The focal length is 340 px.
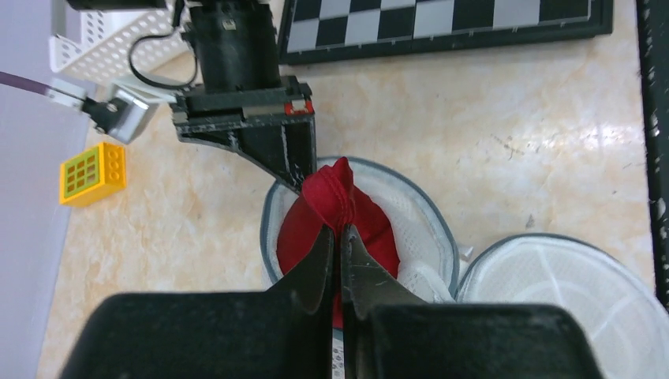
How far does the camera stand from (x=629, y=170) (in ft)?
0.855

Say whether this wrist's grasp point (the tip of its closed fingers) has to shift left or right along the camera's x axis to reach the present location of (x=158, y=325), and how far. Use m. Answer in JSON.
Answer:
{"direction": "left", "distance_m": 0.017}

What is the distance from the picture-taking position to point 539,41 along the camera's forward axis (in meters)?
0.290

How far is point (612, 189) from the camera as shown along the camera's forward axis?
0.263 metres

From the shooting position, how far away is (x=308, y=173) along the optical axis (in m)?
0.285

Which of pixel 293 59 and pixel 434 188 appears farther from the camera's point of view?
pixel 293 59

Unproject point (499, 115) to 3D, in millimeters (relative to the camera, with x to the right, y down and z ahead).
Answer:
(144, -66, 305)

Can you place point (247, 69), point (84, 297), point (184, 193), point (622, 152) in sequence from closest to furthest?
point (247, 69)
point (622, 152)
point (184, 193)
point (84, 297)

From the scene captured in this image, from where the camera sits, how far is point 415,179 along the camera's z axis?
1.064 feet

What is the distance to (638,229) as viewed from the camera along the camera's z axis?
252 millimetres

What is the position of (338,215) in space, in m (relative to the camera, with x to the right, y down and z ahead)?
(-0.001, 0.011, 0.140)

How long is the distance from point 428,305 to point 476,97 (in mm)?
321

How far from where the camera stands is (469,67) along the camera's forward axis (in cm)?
32.4

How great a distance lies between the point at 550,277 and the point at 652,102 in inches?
6.18

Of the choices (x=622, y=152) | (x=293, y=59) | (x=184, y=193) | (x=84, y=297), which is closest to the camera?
(x=622, y=152)

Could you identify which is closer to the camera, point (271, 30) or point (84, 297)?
point (271, 30)

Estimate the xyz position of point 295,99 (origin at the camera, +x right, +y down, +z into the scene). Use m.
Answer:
(-0.031, -0.063, 0.238)

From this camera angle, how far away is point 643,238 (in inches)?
9.83

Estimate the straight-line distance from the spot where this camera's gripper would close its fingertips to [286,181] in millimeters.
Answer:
142

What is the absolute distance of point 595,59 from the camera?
0.283 meters

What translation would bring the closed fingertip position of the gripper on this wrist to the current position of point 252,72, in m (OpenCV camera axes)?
(-0.060, -0.100, 0.085)

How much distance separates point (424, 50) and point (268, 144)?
0.590ft

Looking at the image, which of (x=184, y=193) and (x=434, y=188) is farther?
(x=184, y=193)

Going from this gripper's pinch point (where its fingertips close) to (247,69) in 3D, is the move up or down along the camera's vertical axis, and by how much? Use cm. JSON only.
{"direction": "up", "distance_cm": 10.1}

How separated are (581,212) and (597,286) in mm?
56

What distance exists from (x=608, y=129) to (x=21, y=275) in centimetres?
73.3

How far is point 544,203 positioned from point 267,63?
0.244m
